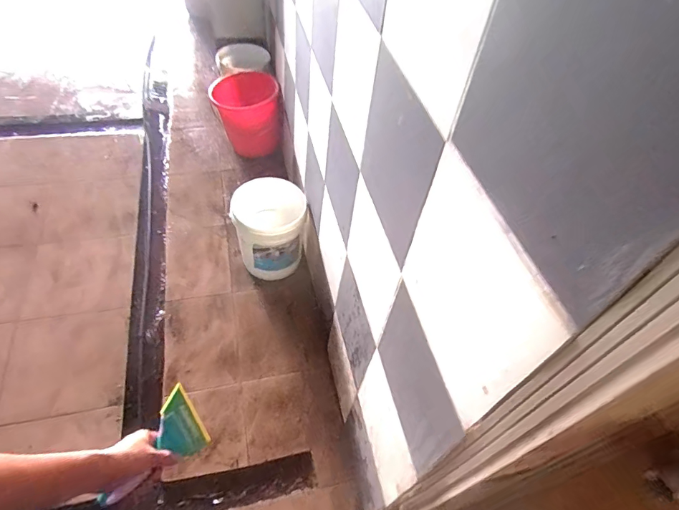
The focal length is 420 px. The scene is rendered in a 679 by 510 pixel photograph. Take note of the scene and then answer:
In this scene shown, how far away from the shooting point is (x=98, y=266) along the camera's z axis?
1879 millimetres

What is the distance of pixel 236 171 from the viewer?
8.578 feet

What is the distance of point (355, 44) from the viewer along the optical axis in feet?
3.34

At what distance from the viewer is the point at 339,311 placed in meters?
1.43

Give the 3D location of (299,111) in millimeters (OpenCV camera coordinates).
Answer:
(-185, -657, 1919)

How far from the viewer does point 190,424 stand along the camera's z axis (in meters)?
0.70

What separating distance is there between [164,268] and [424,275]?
160.5cm

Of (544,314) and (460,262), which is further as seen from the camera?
(460,262)

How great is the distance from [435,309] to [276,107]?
1923mm

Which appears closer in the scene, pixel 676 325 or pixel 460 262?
pixel 676 325

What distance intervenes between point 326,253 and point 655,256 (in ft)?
4.80

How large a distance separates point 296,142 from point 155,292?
0.94 meters

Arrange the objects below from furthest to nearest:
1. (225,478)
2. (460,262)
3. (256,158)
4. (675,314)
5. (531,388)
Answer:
1. (256,158)
2. (225,478)
3. (460,262)
4. (531,388)
5. (675,314)

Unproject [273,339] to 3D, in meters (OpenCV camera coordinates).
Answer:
(-0.275, 0.353, 1.760)

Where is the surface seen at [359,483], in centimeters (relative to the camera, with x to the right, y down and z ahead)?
(6.5, 74.7, 137.5)

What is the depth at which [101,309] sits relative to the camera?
1.75 m

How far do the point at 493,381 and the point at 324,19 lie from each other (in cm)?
115.4

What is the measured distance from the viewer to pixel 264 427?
1503mm

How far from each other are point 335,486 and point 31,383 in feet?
3.87

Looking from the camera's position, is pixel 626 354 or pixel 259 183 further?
pixel 259 183

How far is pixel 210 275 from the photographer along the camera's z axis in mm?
1947

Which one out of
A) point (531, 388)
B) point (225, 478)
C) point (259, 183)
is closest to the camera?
point (531, 388)

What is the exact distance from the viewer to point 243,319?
6.053 ft
